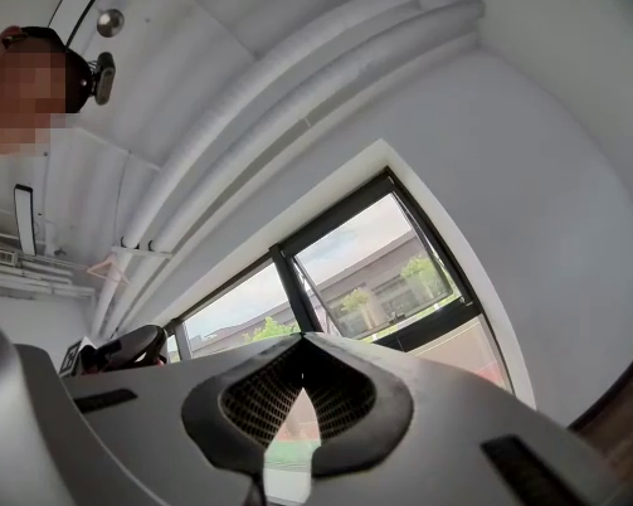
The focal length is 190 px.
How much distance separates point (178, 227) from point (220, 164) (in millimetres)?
468

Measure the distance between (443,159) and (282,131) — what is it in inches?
26.68

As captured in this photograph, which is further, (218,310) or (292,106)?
(218,310)

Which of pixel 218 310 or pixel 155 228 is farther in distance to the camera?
pixel 218 310

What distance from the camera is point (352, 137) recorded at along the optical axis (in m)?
0.799

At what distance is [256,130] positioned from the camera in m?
0.682

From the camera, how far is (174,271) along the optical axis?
130.9cm

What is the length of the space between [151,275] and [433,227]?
1.899m

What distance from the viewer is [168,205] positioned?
85.5 cm

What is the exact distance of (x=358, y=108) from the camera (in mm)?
787

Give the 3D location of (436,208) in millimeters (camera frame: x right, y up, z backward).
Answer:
(487, 174, -697)

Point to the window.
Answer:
[374,267]

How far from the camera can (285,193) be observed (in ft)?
3.027

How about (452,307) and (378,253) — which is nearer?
(452,307)

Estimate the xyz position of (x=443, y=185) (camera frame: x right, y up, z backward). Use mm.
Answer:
(481, 244, -622)

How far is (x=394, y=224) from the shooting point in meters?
1.073

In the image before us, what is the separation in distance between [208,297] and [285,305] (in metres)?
0.790

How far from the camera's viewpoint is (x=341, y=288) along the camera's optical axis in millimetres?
1150
